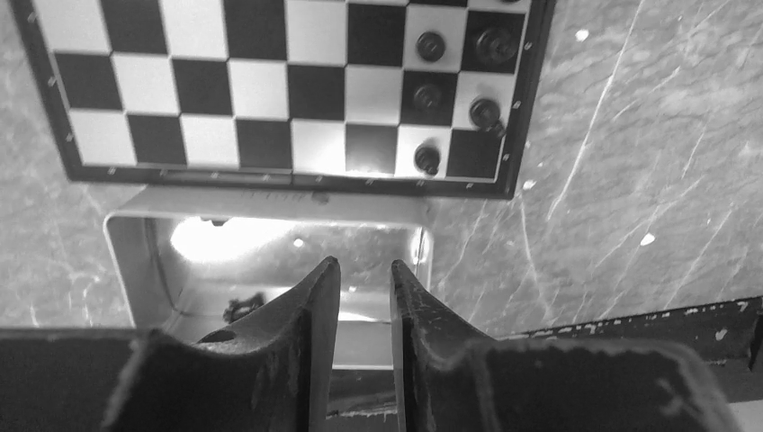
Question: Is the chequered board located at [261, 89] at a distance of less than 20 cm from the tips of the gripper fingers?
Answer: yes

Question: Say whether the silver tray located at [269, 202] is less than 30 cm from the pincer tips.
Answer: yes

